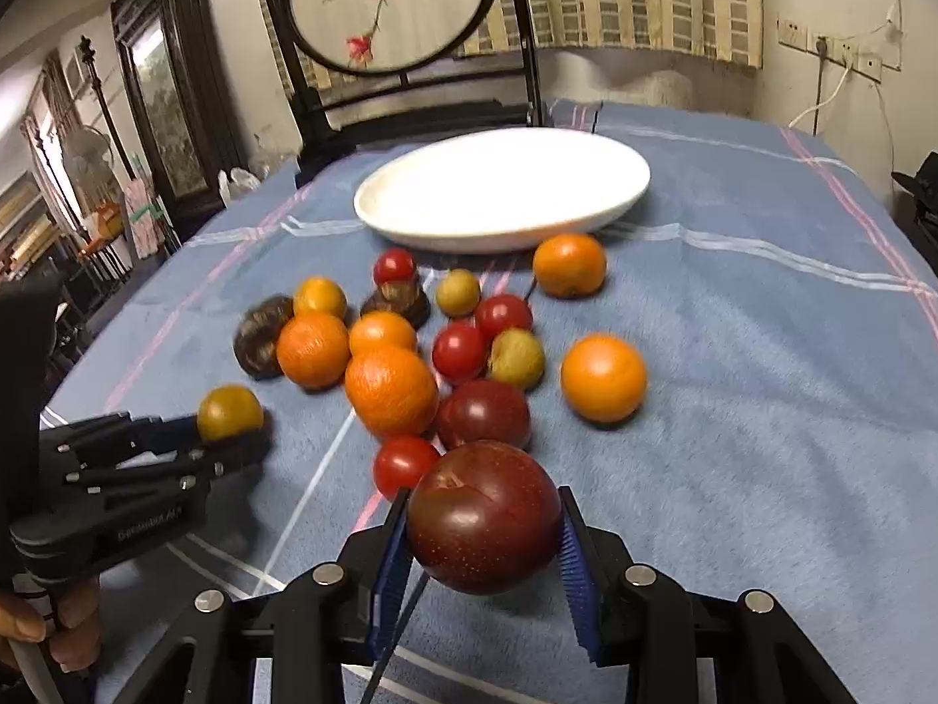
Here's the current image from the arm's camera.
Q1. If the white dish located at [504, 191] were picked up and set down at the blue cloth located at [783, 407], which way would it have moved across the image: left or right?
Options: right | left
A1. right

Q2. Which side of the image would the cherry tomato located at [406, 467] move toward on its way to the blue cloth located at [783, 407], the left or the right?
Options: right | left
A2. right

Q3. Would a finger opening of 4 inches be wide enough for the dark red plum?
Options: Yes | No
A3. Yes

